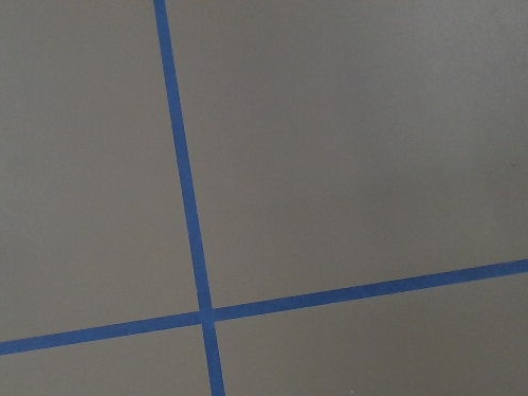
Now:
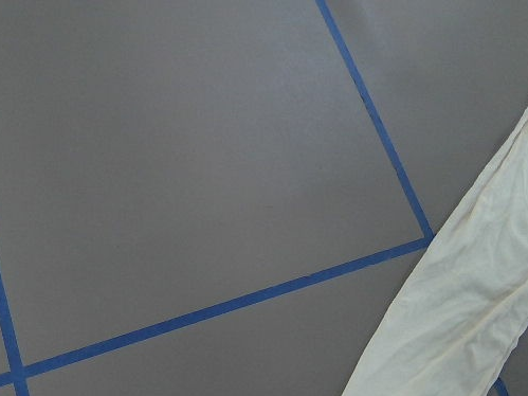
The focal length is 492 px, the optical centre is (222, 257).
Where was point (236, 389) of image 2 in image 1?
[447, 375]
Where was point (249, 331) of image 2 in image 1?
[470, 312]
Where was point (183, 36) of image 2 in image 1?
out of view
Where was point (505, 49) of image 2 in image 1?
out of view
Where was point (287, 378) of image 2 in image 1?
[509, 373]
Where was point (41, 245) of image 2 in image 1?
[243, 177]
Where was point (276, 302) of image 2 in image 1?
[507, 282]
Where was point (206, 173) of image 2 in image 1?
[440, 115]
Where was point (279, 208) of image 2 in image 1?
[525, 168]
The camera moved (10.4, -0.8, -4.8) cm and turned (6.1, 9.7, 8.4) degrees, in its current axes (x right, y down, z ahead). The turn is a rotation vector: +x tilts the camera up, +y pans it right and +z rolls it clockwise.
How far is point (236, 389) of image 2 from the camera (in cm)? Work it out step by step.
Match in image 1: (447, 375)
Lens distortion: small
With the camera's turn undone = (447, 375) rotated by (-6.1, -9.7, -8.4) degrees = (375, 395)
Shift in x = 375 - 236 = 139 px
Pixels from centre = 375 - 222 = 153 px
Depth = (focal length * move right - pixels from centre * move ahead) / shift = (492 * 10.4 - 153 * (-4.8)) / 139 = (5116.8 - (-734.4)) / 139 = 5851.2 / 139 = 42.1 cm
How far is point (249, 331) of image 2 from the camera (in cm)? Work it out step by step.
Match in image 1: (470, 312)
Lens distortion: small
With the camera's turn undone = (470, 312) rotated by (-6.1, -9.7, -8.4) degrees = (384, 331)
Shift in x = 384 - 249 = 135 px
Pixels from centre = 384 - 222 = 162 px
Depth = (focal length * move right - pixels from centre * move ahead) / shift = (492 * 10.4 - 162 * (-4.8)) / 135 = (5116.8 - (-777.6)) / 135 = 5894.4 / 135 = 43.7 cm
